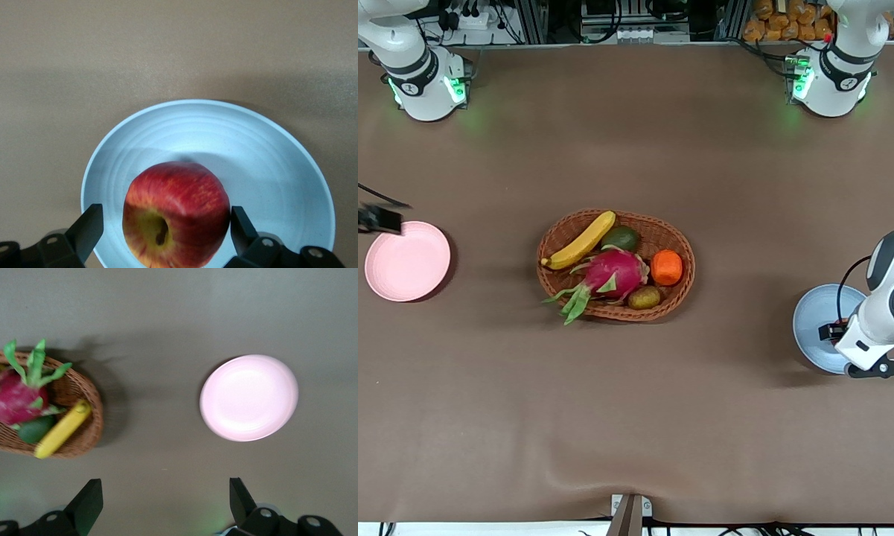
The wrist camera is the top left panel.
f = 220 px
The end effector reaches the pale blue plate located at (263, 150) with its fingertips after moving seven centimetres right, five centimetres up and zero centimetres forward.
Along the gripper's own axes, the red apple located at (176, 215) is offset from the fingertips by one centimetre right, two centimetres up and three centimetres back.
